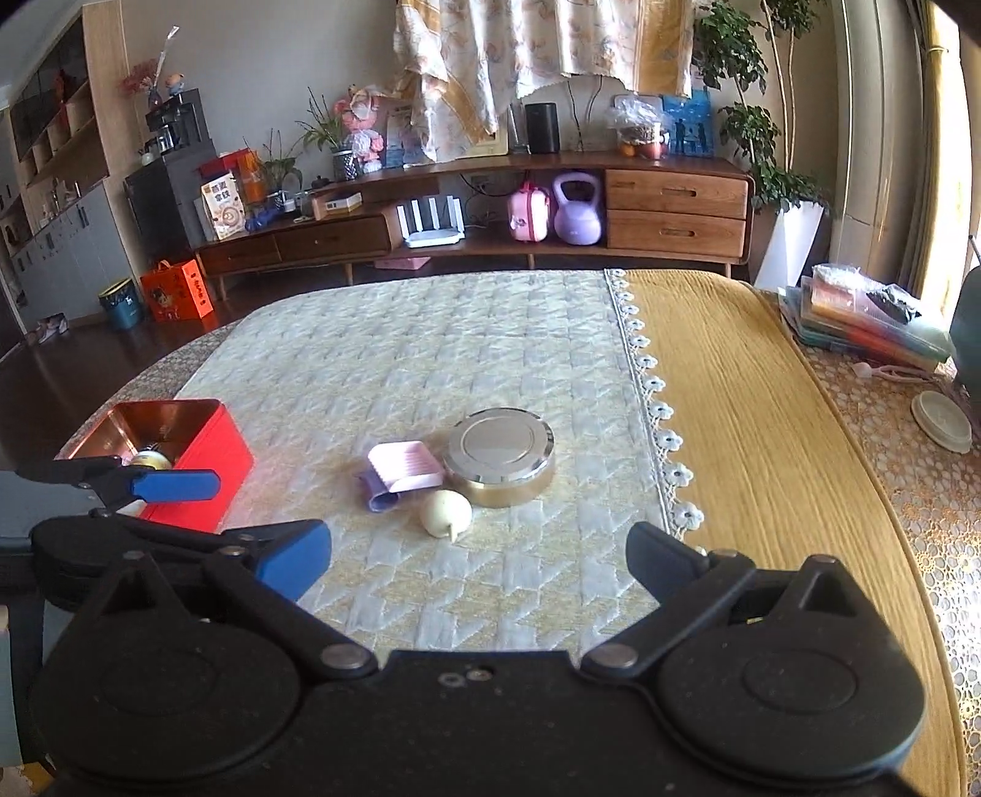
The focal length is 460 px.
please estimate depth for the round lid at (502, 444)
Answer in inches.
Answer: 12.0
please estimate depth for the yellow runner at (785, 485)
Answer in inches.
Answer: 10.5
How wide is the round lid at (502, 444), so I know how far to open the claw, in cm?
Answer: 7.1
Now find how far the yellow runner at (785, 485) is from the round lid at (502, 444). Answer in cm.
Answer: 20.4
